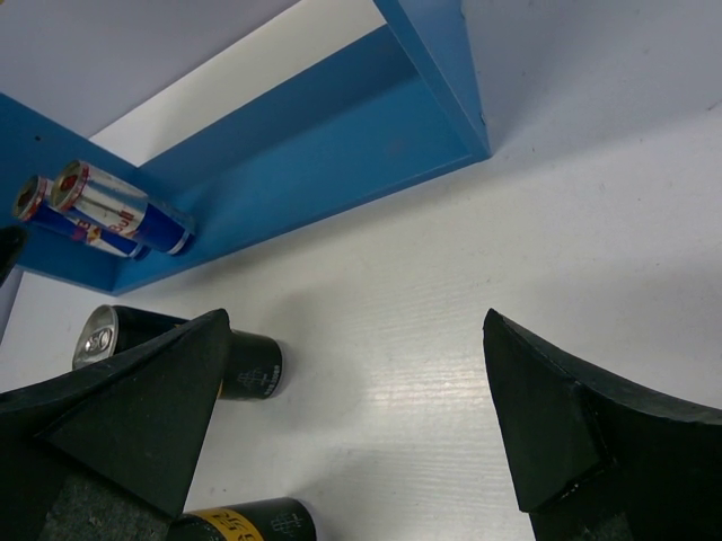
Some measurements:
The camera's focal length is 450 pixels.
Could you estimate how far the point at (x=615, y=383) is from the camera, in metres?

0.086 m

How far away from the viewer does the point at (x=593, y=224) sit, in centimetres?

28.8 cm

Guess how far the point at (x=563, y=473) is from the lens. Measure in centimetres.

8.5 cm

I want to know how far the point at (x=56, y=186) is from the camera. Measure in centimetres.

42.0 cm

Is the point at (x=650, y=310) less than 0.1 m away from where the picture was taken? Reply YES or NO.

NO

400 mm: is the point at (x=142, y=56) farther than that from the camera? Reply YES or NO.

YES

